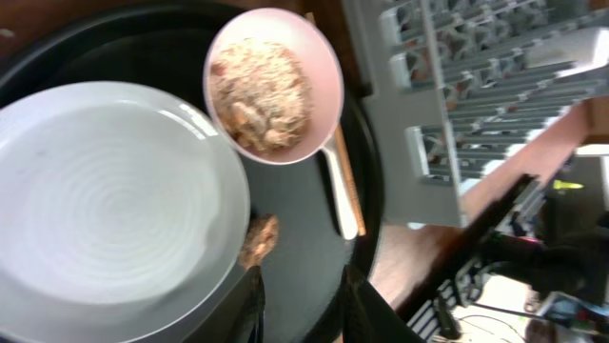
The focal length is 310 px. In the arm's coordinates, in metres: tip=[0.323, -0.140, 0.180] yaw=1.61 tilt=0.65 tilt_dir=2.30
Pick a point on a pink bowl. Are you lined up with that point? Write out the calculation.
Pink bowl: pixel (273, 25)
Spot straight below the gripper: (190, 199)
Gap right in the picture ≈ 0.061 m
Gap up in the picture ≈ 0.144 m
Picture right, in the arm's axes = (cos(yaw), sin(yaw)) = (cos(1.61), sin(1.61)) = (-0.039, 0.999)
Picture up, in the arm's axes = (-sin(yaw), cos(yaw)) = (-0.999, -0.039)
Move = gap right × picture right + gap up × picture up = 0.061 × (-0.039, 0.999) + 0.144 × (-0.999, -0.039) = (-0.146, 0.055) m
Goal = tip + move = (0.323, -0.140) + (-0.146, 0.055) = (0.177, -0.085) m
Length of the move = √((-0.146)² + 0.055²) = 0.156 m
Lined up (within 0.02 m)? 0.156 ≥ 0.02, so no
